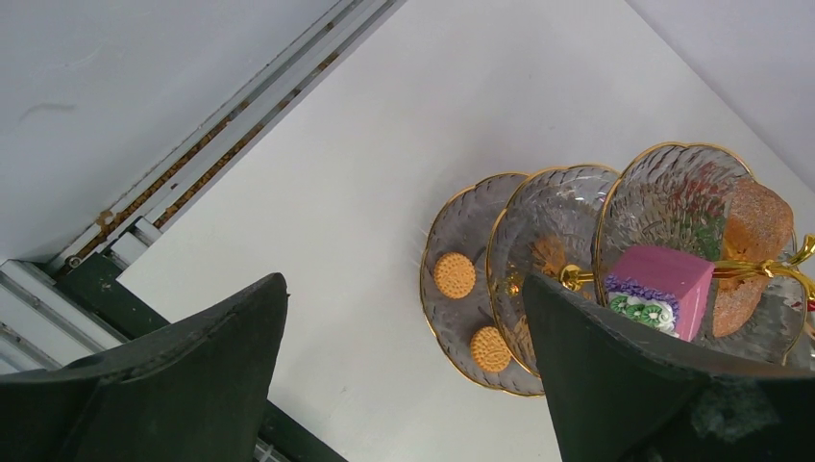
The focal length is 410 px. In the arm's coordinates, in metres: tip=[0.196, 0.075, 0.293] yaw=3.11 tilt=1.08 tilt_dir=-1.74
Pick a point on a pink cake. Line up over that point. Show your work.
Pink cake: at (657, 279)
Spot straight below the gripper: (336, 299)
Offset right in the picture ~ 0.154 m
Offset up in the picture ~ 0.005 m
Picture right, in the arm's axes = (cos(yaw), sin(yaw)) = (cos(3.11), sin(3.11)) = (-1.000, 0.032)
Picture up, in the arm's axes = (-sin(yaw), cos(yaw)) = (-0.032, -1.000)
Move = offset right * picture right + offset up * picture up = 0.154 * (-1.000, 0.032) + 0.005 * (-0.032, -1.000) = (-0.154, 0.000) m
New position = tip + move = (0.196, 0.075) + (-0.154, 0.000) = (0.042, 0.075) m
Distance to move = sqrt((-0.154)**2 + 0.000**2) = 0.154 m
Already lined up (within 0.02 m)? 0.154 >= 0.02, so no
